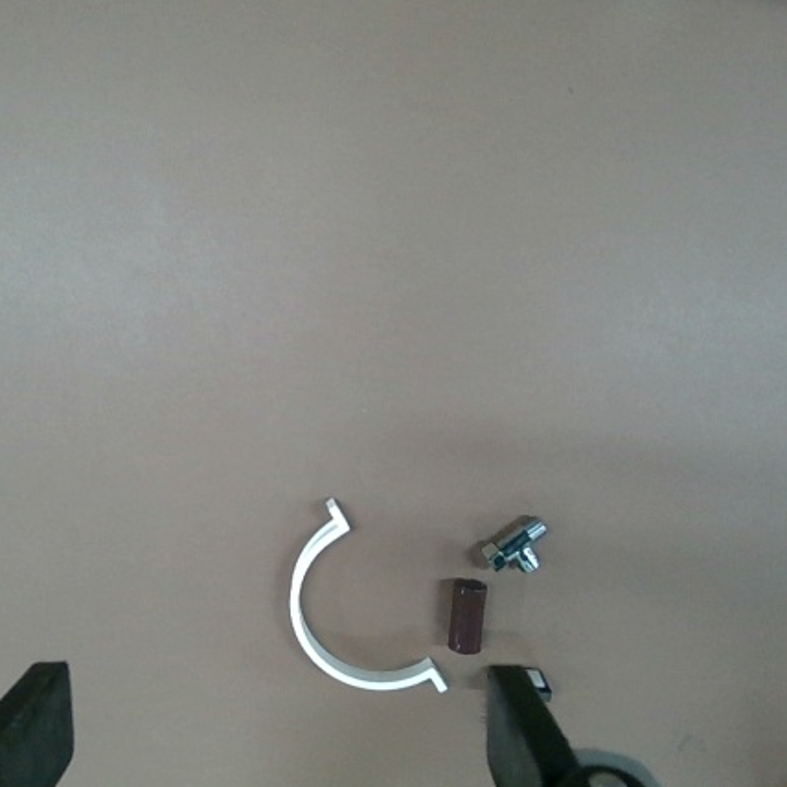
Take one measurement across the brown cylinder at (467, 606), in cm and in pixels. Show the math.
True size ≈ 6.6 cm
Edges: (463, 654), (470, 580)
Apparent size = √((470 − 463)² + (654 − 580)²) = 74 px
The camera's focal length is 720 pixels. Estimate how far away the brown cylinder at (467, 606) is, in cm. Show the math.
Depth = focal length × true size ÷ apparent size = 720 × 6.6 ÷ 74 = 64.2 cm
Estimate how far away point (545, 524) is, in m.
0.64
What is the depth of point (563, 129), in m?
0.60
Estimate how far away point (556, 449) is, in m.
0.63
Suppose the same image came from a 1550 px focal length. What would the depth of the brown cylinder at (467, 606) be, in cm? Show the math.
Depth = focal length × true size ÷ apparent size = 1550 × 6.6 ÷ 74 = 138.2 cm
